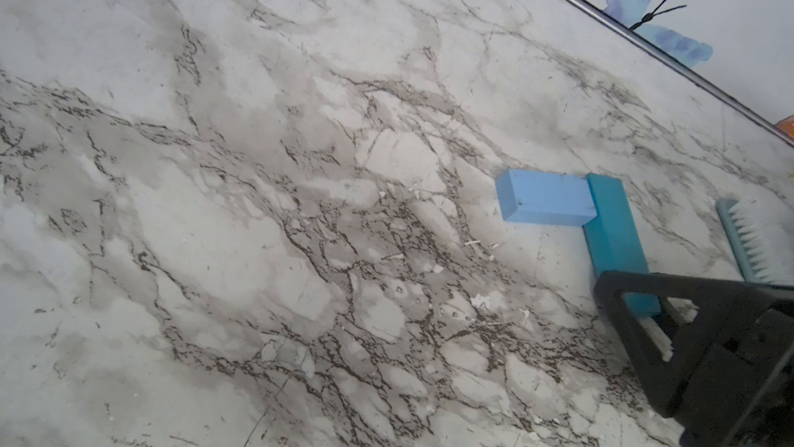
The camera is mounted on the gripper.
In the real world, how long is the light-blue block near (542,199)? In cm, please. 6.2
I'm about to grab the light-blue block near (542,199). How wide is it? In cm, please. 3.1
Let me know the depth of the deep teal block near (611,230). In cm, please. 24.9
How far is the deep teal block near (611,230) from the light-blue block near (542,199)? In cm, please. 5.0
